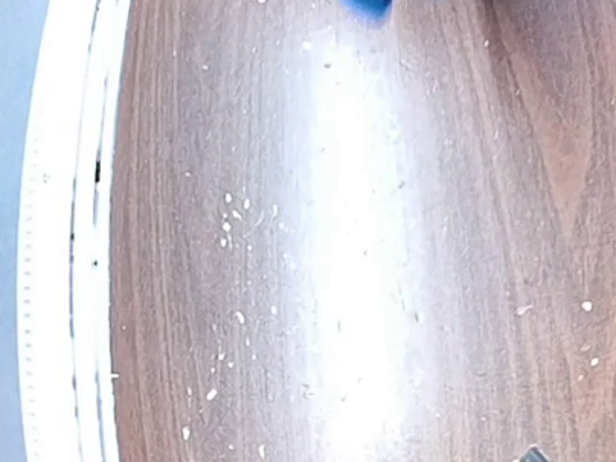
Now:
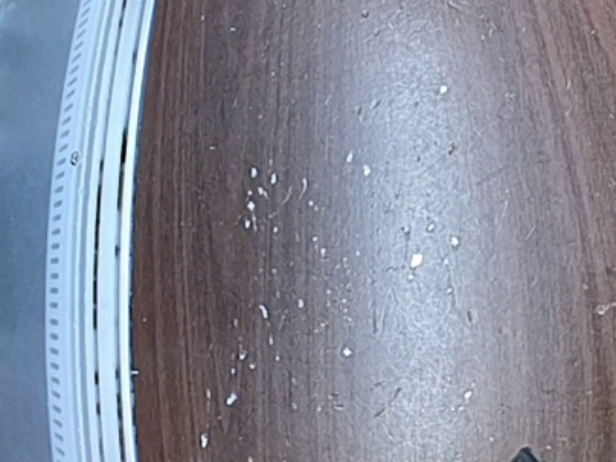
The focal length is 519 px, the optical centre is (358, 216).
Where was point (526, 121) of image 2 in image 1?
[461, 163]
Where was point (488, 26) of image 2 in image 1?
[432, 83]
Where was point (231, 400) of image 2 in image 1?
[211, 395]
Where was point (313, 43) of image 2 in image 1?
[281, 87]
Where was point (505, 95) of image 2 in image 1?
[445, 141]
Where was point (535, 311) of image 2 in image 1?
[469, 313]
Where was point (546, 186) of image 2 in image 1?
[477, 216]
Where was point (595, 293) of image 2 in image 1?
[515, 298]
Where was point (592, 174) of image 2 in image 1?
[513, 206]
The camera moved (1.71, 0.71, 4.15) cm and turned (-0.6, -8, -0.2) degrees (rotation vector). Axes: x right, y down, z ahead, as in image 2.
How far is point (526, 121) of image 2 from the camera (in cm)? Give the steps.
Match in image 1: (461, 163)
Lens distortion: too large to triangulate
Depth ≈ 16.1 cm
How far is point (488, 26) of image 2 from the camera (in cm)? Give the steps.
Match in image 1: (432, 83)
Lens distortion: too large to triangulate
Depth ≈ 17.3 cm
